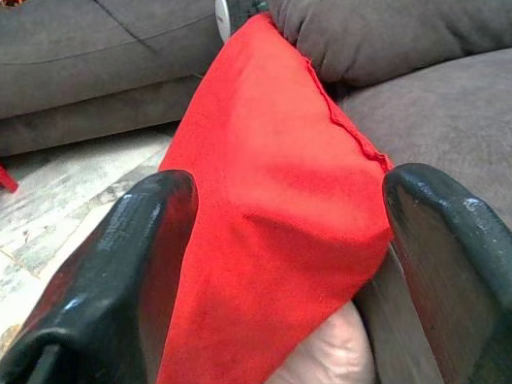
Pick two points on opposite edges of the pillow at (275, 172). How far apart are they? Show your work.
Actual span ~ 32.7 cm
Endpoints: (274, 368), (276, 28)
Span in pixels = sqrt((276 - 274)**2 + (368 - 28)**2) = 340 px
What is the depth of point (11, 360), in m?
0.053
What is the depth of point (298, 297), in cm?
26.9
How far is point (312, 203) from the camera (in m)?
0.240
